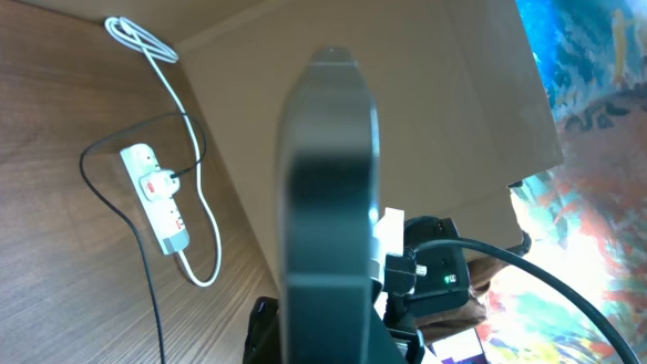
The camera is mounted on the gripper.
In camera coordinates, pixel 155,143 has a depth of 28.3 inches.
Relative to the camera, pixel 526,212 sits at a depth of 84.2 inches.
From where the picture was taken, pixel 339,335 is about 2.4 inches away.
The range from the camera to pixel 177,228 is 26.1 inches.
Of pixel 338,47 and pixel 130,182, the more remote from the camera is pixel 338,47.
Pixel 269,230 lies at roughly 37.4 inches from the camera.
